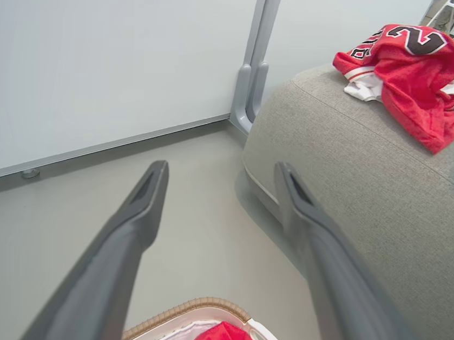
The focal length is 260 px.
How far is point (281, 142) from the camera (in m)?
0.473
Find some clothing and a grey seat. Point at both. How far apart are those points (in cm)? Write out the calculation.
Clothing: pixel (411, 56), depth ≈ 35.5 cm
Grey seat: pixel (447, 215), depth ≈ 30.9 cm
Difference across the image ≈ 21.1 cm
Depth difference = 35.5 − 30.9 = 4.6 cm
Straight-line distance = √(difference across the image² + depth difference²) = √(21.1² + 4.6²) = 21.6 cm
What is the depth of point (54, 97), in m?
0.499
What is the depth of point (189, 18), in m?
0.562
